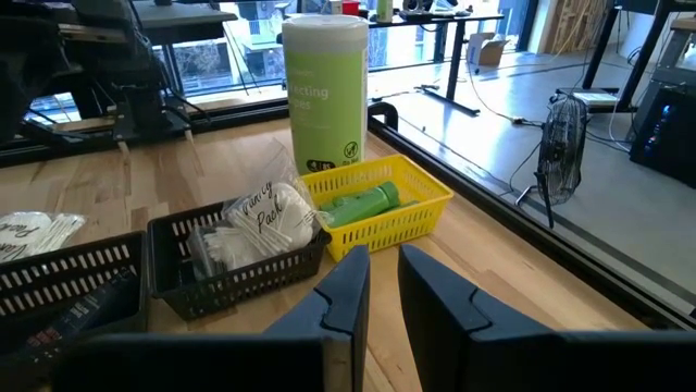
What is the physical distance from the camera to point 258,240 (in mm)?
332

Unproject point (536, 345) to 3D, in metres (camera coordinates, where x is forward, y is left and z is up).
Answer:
(0.040, -0.021, -0.017)

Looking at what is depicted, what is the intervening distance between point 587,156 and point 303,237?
2840 mm

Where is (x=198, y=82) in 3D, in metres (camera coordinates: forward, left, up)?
(3.330, 1.478, 1.083)

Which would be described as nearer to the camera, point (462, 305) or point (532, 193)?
point (462, 305)

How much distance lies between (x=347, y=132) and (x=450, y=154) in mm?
2132

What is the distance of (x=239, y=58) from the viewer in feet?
10.907

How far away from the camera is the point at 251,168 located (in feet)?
1.823

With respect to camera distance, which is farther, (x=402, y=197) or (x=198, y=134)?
(x=198, y=134)

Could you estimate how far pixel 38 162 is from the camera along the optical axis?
56.8cm

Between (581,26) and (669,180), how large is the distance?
10.799 feet

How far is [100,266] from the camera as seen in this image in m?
0.328

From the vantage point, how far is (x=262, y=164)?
1.858 ft

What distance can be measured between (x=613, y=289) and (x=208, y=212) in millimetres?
412

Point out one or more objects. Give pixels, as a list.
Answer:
- black tray (218, 271)

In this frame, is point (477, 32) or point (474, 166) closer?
point (474, 166)

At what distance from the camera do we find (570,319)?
319 mm

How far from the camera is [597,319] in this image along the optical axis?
1.048 feet
